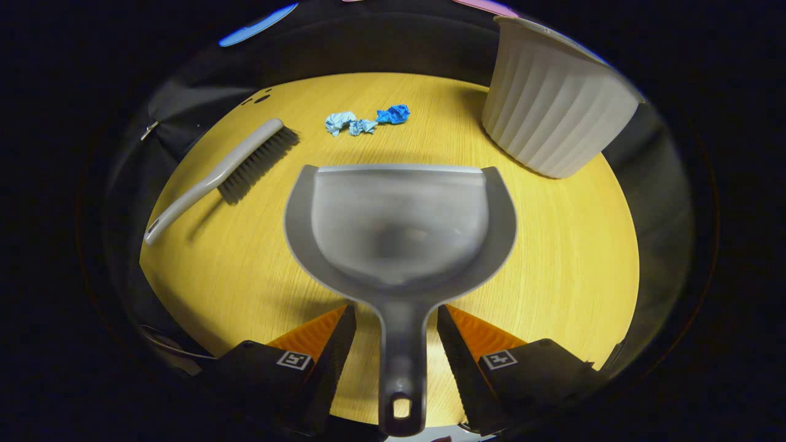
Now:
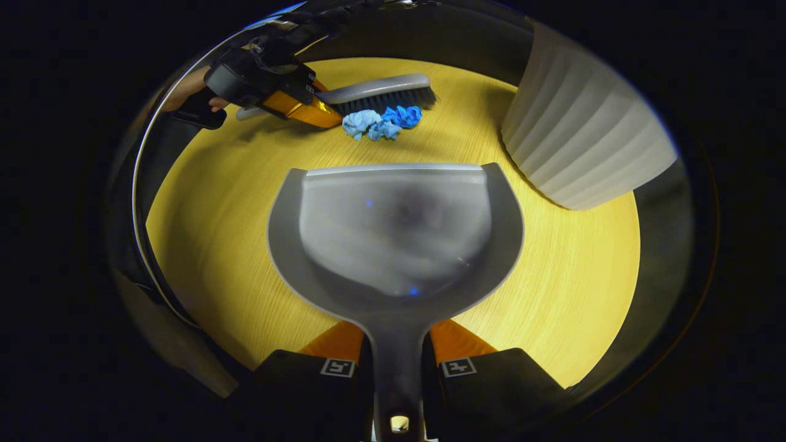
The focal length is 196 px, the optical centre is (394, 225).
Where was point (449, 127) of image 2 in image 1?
[438, 126]
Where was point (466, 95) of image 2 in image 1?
[443, 98]
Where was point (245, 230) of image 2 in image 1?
[254, 243]
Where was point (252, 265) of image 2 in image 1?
[269, 279]
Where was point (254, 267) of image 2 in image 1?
[272, 281]
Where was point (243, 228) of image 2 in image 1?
[252, 241]
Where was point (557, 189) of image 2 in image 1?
[541, 163]
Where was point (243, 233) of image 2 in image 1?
[252, 247]
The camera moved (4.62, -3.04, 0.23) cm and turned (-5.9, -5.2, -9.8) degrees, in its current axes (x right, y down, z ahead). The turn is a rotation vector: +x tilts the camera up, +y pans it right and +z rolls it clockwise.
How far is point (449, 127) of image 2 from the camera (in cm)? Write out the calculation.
In image 1: (438, 126)
Lens distortion: too large to triangulate
Estimated depth: about 24.2 cm
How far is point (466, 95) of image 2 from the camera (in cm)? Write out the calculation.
In image 1: (443, 98)
Lens distortion: too large to triangulate
Estimated depth: about 27.5 cm
